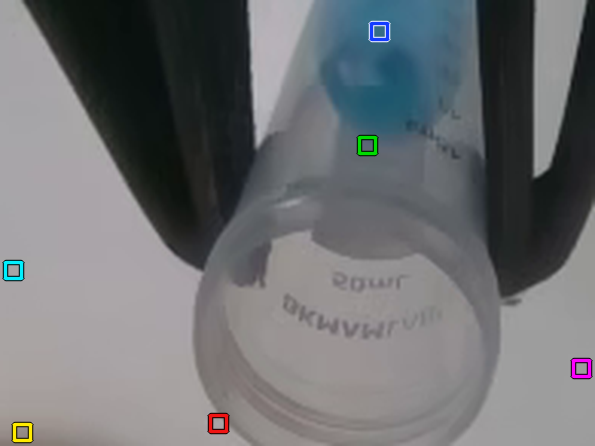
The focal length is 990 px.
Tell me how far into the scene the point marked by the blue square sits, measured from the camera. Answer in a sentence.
It's roughly 13.0 centimeters from the lens.
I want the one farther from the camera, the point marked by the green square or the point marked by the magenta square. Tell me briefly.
The point marked by the magenta square.
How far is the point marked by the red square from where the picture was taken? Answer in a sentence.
It's 34.9 centimeters away.
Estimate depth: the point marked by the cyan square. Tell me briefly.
Maybe 36.6 centimeters.
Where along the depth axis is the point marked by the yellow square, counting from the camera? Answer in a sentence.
I'd estimate 36.9 centimeters.
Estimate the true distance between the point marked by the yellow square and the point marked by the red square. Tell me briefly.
About 7.2 centimeters.
